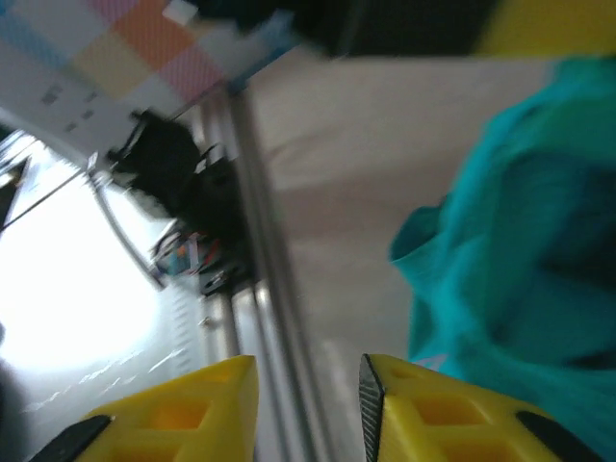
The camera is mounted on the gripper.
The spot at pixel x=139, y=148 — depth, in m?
0.343 m
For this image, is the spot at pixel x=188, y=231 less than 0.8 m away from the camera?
Yes
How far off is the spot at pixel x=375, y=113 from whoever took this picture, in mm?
427 mm
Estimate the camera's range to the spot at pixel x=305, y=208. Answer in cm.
40.8 cm
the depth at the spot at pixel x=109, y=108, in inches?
13.5 in
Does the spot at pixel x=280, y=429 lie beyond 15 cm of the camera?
Yes
